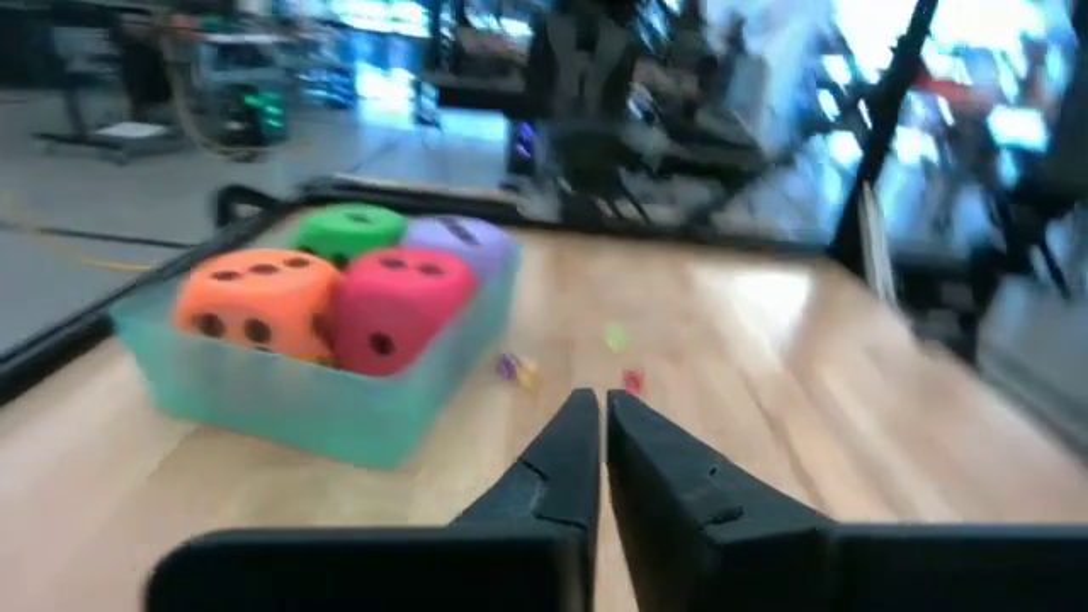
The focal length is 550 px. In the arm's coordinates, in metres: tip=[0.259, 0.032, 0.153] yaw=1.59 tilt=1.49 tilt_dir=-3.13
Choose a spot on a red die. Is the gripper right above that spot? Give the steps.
Red die: pixel (405, 289)
Spot straight below the gripper: below the picture
Offset right in the picture ~ -0.093 m
Offset up in the picture ~ 0.223 m
Picture right, in the arm's axes = (cos(yaw), sin(yaw)) = (cos(1.59), sin(1.59)) = (-0.019, 1.000)
Picture up, in the arm's axes = (-sin(yaw), cos(yaw)) = (-1.000, -0.019)
Move = offset right * picture right + offset up * picture up = -0.093 * (-0.019, 1.000) + 0.223 * (-1.000, -0.019) = (-0.221, -0.097) m
Target = tip + move = (0.259, 0.032) + (-0.221, -0.097) = (0.038, -0.065) m
Length of the move = sqrt((-0.221)**2 + (-0.097)**2) = 0.241 m
Lined up (within 0.02 m)? 0.241 >= 0.02, so no
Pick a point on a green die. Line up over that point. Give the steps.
Green die: pixel (345, 230)
Spot straight below the gripper: below the picture
Offset right in the picture ~ -0.162 m
Offset up in the picture ~ 0.321 m
Picture right, in the arm's axes = (cos(yaw), sin(yaw)) = (cos(1.59), sin(1.59)) = (-0.019, 1.000)
Picture up, in the arm's axes = (-sin(yaw), cos(yaw)) = (-1.000, -0.019)
Move = offset right * picture right + offset up * picture up = -0.162 * (-0.019, 1.000) + 0.321 * (-1.000, -0.019) = (-0.318, -0.168) m
Target = tip + move = (0.259, 0.032) + (-0.318, -0.168) = (-0.059, -0.136) m
Length of the move = sqrt((-0.318)**2 + (-0.168)**2) = 0.360 m
Lined up to begin with (within 0.02 m)? 0.360 >= 0.02, so no
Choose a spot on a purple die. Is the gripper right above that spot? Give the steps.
Purple die: pixel (466, 237)
Spot straight below the gripper: below the picture
Offset right in the picture ~ -0.071 m
Offset up in the picture ~ 0.333 m
Picture right, in the arm's axes = (cos(yaw), sin(yaw)) = (cos(1.59), sin(1.59)) = (-0.019, 1.000)
Picture up, in the arm's axes = (-sin(yaw), cos(yaw)) = (-1.000, -0.019)
Move = offset right * picture right + offset up * picture up = -0.071 * (-0.019, 1.000) + 0.333 * (-1.000, -0.019) = (-0.332, -0.077) m
Target = tip + move = (0.259, 0.032) + (-0.332, -0.077) = (-0.073, -0.045) m
Length of the move = sqrt((-0.332)**2 + (-0.077)**2) = 0.341 m
Lined up (within 0.02 m)? 0.341 >= 0.02, so no
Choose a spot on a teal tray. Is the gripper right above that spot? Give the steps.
Teal tray: pixel (352, 417)
Spot straight below the gripper: below the picture
Offset right in the picture ~ -0.107 m
Offset up in the picture ~ 0.158 m
Picture right, in the arm's axes = (cos(yaw), sin(yaw)) = (cos(1.59), sin(1.59)) = (-0.019, 1.000)
Picture up, in the arm's axes = (-sin(yaw), cos(yaw)) = (-1.000, -0.019)
Move = offset right * picture right + offset up * picture up = -0.107 * (-0.019, 1.000) + 0.158 * (-1.000, -0.019) = (-0.156, -0.110) m
Target = tip + move = (0.259, 0.032) + (-0.156, -0.110) = (0.103, -0.078) m
Length of the move = sqrt((-0.156)**2 + (-0.110)**2) = 0.191 m
Lined up (within 0.02 m)? 0.191 >= 0.02, so no
